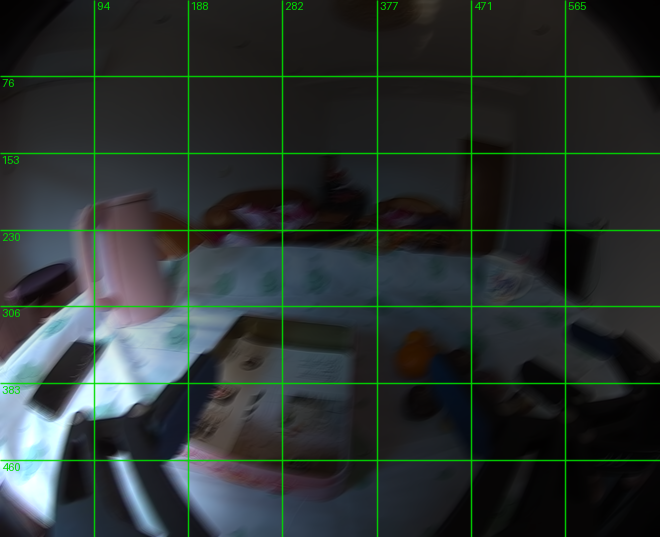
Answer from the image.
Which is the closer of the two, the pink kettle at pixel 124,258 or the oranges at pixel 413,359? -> The oranges
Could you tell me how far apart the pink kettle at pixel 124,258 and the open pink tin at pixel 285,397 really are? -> Approximately 0.33 m
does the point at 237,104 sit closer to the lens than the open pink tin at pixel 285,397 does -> Nope
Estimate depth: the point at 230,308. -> Approximately 0.40 m
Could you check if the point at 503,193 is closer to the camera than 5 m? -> Yep
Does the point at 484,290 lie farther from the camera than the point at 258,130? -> Nope
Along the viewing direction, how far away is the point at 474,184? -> Approximately 3.59 m
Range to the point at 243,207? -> Approximately 2.62 m
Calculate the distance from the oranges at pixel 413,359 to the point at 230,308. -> Approximately 0.30 m
